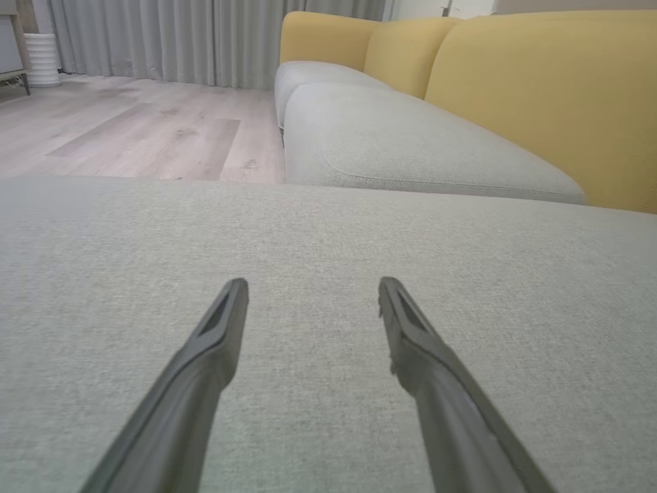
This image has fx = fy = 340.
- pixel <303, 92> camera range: 1.28 metres
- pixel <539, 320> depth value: 0.22 metres
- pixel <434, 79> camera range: 1.48 metres
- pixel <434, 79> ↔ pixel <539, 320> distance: 1.51 metres
